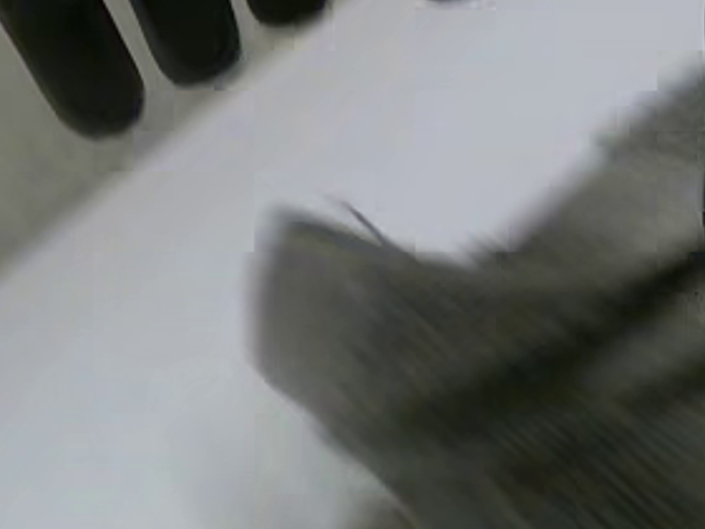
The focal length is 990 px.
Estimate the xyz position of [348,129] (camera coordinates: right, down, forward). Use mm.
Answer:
(-1, -62, 454)

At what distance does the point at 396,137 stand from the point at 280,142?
9.4 cm

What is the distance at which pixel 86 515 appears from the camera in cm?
33.7

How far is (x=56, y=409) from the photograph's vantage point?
0.411m

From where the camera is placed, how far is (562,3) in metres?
0.424

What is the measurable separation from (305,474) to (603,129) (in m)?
0.150

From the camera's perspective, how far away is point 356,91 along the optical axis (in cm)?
48.7

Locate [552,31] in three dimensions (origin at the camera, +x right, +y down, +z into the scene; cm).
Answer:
(8.4, -9.8, 40.7)

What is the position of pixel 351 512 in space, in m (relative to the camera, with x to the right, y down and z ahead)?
(0.000, 0.064, 0.260)

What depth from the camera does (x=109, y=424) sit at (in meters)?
0.375

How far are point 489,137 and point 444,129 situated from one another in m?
0.030

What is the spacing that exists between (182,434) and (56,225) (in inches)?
12.00

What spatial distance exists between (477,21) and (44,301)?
261mm

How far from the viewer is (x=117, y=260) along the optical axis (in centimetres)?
50.0

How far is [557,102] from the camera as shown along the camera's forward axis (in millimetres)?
360

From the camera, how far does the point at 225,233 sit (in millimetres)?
449

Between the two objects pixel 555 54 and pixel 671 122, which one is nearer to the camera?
pixel 671 122

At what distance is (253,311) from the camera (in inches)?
14.79

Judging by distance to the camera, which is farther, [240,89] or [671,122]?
[240,89]

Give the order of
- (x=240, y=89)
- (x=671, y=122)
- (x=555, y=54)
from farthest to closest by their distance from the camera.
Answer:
(x=240, y=89), (x=555, y=54), (x=671, y=122)

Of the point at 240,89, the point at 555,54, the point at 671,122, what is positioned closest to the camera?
the point at 671,122
